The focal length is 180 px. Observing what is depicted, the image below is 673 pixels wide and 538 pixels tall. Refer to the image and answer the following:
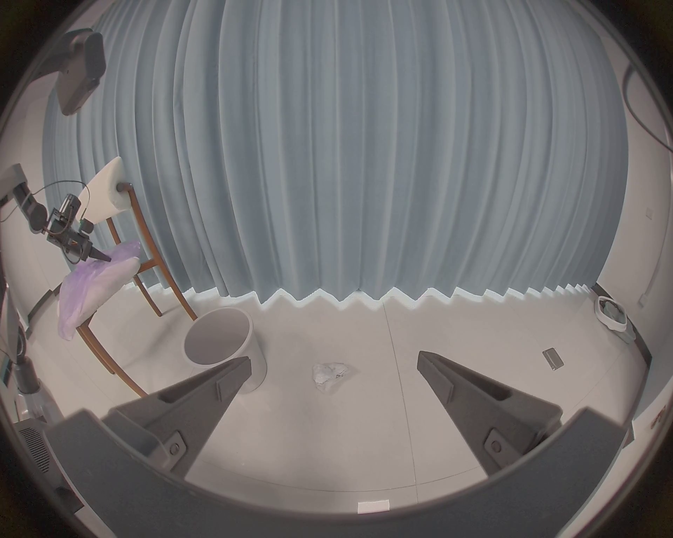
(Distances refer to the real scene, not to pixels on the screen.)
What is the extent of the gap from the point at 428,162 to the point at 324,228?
0.480 meters

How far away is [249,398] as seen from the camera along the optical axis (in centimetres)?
49.9

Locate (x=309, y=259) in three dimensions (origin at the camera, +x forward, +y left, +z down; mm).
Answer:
(831, 124, -53)

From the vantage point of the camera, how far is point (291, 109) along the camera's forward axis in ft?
1.607

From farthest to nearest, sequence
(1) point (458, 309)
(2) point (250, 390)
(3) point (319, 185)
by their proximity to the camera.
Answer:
(1) point (458, 309), (3) point (319, 185), (2) point (250, 390)

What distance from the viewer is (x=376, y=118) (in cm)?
49.9

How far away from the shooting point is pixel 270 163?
60.1cm

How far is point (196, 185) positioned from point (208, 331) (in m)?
0.572

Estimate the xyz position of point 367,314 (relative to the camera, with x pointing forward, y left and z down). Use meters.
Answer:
(0.834, -0.149, 0.202)

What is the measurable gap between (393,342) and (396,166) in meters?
0.660

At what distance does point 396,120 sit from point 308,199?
1.416ft

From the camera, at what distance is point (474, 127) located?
18.00 inches

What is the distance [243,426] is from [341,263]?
691mm

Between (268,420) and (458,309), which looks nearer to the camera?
(268,420)

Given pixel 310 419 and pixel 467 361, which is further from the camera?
pixel 467 361

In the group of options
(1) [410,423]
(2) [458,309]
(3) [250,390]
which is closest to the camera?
(1) [410,423]

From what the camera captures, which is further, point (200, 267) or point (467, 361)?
point (200, 267)

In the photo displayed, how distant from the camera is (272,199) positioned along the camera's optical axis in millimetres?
671

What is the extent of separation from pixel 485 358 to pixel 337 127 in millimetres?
1015

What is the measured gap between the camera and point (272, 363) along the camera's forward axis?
0.623 m

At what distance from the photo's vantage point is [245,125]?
524 mm

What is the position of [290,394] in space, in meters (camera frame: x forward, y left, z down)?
(0.523, 0.152, 0.410)

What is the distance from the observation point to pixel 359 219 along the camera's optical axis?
0.727 metres
